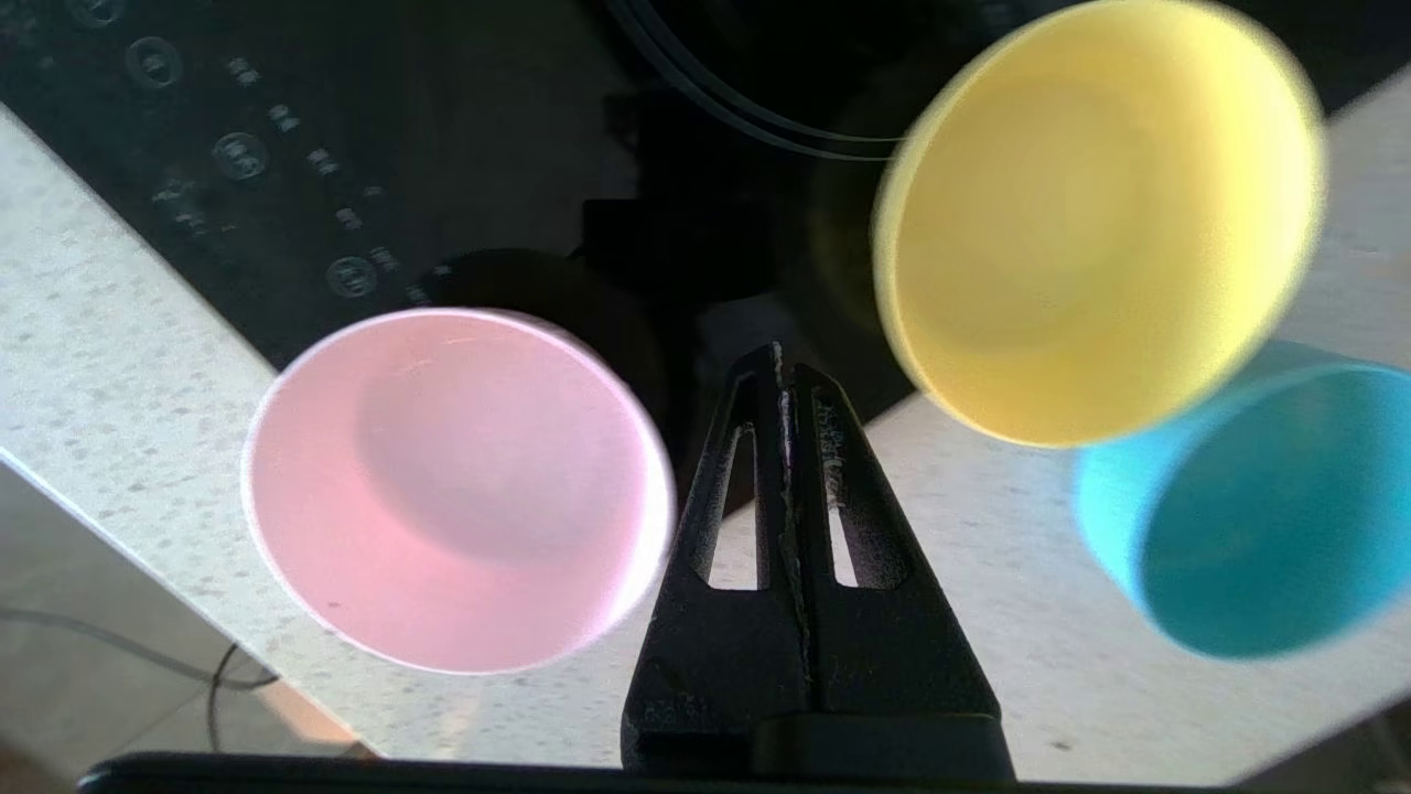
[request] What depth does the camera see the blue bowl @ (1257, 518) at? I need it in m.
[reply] It's roughly 0.279m from the lens.
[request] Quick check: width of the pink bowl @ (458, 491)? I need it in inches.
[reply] About 5.1in.
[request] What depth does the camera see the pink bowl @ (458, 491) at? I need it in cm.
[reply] The pink bowl @ (458, 491) sits about 26.2cm away.
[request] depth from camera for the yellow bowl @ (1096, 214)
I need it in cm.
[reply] The camera is 22.6cm from the yellow bowl @ (1096, 214).
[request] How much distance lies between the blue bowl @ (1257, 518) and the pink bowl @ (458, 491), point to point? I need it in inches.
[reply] 12.2in
